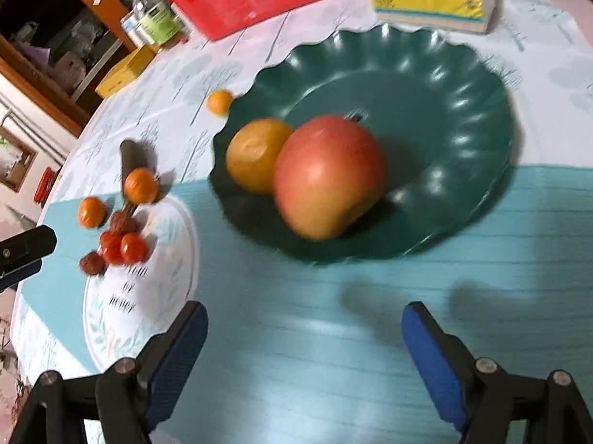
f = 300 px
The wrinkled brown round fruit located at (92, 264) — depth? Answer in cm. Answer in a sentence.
The distance between the lens and the wrinkled brown round fruit located at (92, 264) is 27.3 centimeters.
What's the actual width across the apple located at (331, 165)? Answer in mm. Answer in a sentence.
For the apple located at (331, 165), the width is 64 millimeters.
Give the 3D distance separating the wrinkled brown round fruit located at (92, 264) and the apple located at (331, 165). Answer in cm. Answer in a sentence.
The distance of the wrinkled brown round fruit located at (92, 264) from the apple located at (331, 165) is about 29.7 centimeters.
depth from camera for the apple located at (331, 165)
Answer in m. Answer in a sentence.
The camera sees the apple located at (331, 165) at a depth of 0.139 meters.
